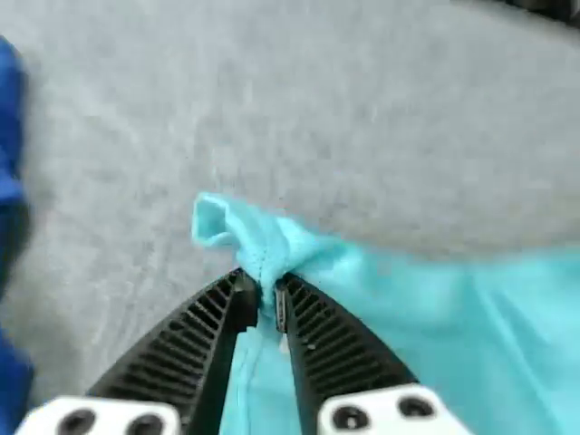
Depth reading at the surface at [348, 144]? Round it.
approx. 31cm
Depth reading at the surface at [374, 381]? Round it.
approx. 8cm
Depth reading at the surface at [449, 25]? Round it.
approx. 36cm
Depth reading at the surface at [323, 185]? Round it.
approx. 30cm
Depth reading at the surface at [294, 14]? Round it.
approx. 35cm
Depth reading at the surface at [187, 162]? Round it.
approx. 30cm
